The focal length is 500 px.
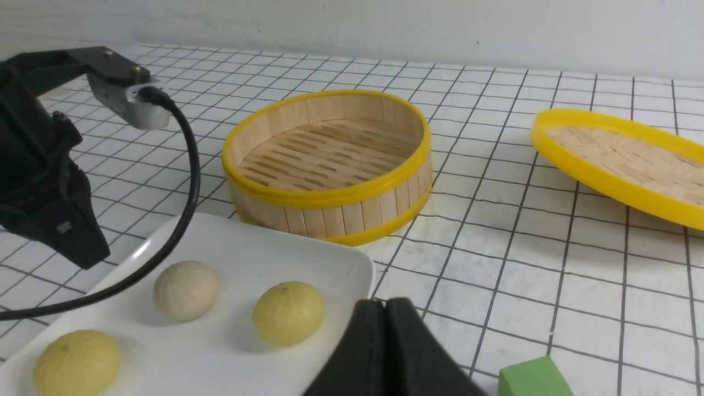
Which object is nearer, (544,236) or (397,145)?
(544,236)

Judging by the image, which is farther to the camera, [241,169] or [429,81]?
[429,81]

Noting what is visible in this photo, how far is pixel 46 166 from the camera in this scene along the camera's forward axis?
0.30 m

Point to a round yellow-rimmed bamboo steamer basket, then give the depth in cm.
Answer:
(330, 165), 54.8 cm

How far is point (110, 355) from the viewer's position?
37.2cm

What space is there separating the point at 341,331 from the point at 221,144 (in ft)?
1.31

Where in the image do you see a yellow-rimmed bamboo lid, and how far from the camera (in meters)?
(621, 160), 0.517 meters

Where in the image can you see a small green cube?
(533, 376)

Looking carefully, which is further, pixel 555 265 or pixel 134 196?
pixel 134 196

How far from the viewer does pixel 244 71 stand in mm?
921

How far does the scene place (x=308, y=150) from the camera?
1.891 ft

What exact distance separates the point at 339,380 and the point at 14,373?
42.3 cm

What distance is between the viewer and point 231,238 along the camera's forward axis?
49.4cm

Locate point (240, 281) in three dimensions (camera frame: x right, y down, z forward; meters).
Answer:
(-0.111, 0.067, 0.453)

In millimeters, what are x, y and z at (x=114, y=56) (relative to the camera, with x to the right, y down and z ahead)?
(-166, -101, 336)

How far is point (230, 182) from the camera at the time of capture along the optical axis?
0.50m

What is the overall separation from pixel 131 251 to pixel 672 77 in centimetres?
75.0

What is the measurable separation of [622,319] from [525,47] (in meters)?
0.52

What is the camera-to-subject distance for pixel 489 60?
0.82 m

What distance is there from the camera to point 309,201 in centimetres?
45.3
